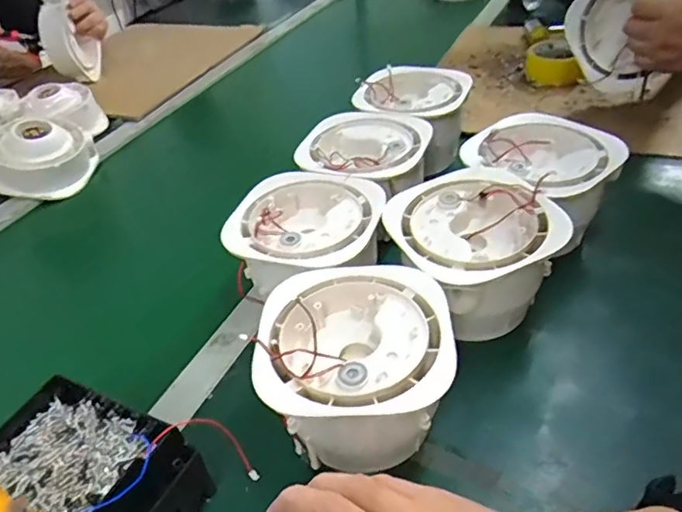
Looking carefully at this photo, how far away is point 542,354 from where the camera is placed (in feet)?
1.587

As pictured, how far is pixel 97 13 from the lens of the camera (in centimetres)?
112.4

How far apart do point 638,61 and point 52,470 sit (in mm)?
795

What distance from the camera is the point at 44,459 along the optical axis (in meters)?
0.357

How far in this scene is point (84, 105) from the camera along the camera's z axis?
930mm

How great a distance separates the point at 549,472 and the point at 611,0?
27.98 inches

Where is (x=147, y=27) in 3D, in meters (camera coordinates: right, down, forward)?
(-0.661, -0.780, 1.830)

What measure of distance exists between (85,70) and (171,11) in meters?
1.053

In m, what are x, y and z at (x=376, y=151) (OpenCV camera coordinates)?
(0.040, -0.120, 0.615)

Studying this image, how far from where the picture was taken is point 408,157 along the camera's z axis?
0.585m

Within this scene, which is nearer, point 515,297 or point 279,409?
point 279,409

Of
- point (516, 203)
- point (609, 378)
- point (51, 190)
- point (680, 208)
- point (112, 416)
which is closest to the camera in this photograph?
point (112, 416)

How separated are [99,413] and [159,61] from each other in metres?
1.753

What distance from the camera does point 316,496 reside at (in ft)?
0.917

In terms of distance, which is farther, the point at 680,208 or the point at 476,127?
the point at 476,127

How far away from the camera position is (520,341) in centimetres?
48.9

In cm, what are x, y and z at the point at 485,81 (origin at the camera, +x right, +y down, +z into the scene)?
(26.5, -32.0, 98.1)

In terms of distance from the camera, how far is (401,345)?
1.235 ft

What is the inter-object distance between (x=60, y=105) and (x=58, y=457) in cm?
73.2

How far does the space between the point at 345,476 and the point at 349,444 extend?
92 mm

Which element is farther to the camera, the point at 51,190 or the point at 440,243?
the point at 51,190

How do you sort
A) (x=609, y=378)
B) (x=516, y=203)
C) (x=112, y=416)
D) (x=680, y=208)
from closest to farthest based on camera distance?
(x=112, y=416) → (x=609, y=378) → (x=516, y=203) → (x=680, y=208)

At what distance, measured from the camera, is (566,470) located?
0.382 metres
